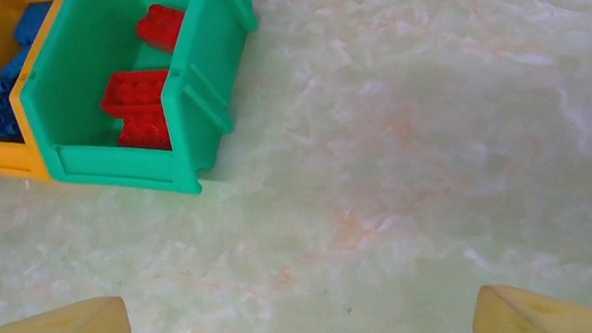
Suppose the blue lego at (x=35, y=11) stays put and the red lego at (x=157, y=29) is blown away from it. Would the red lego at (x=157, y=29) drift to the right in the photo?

Yes.

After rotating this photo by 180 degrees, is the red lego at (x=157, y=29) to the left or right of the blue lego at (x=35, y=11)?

Left.

